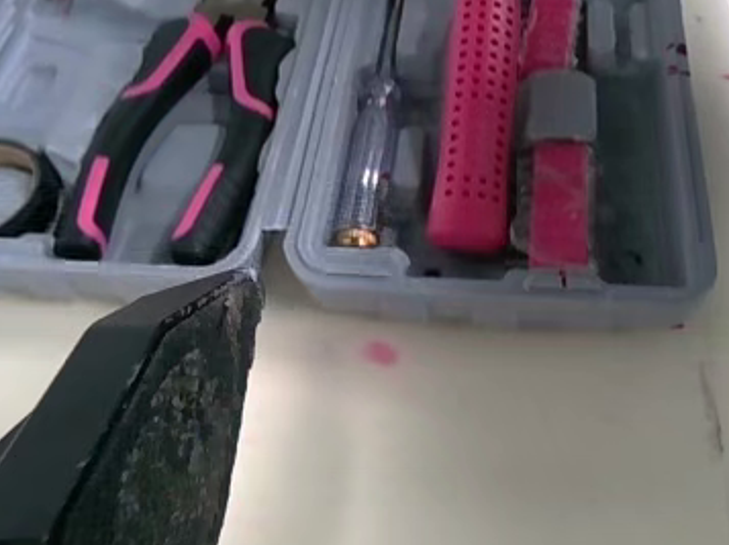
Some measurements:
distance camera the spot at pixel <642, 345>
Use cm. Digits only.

21.5

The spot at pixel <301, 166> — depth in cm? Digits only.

23.6

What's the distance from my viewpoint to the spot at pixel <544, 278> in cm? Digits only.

21.2

